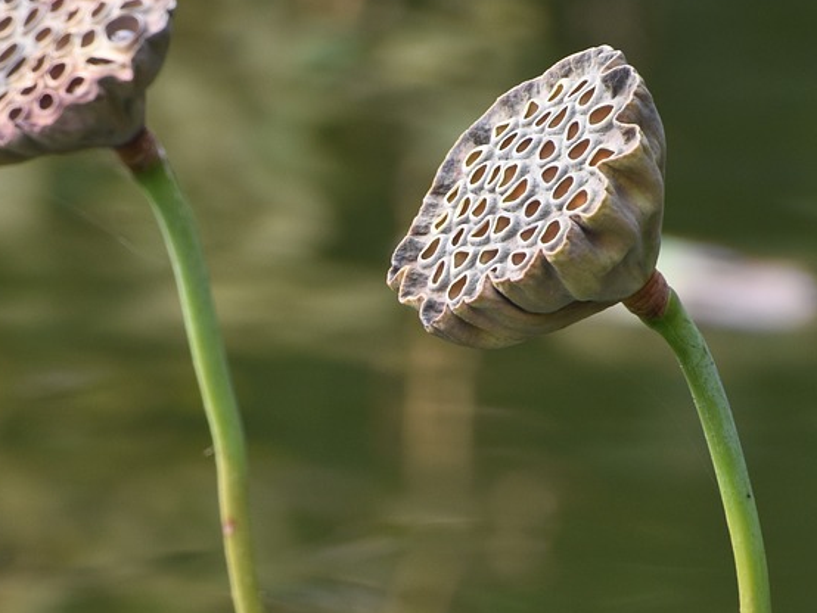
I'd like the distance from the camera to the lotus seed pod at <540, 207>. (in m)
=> It's roughly 0.839 m from the lens.
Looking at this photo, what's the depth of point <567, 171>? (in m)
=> Estimated at 0.837 m.
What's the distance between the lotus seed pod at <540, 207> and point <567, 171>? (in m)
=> Approximately 0.012 m.
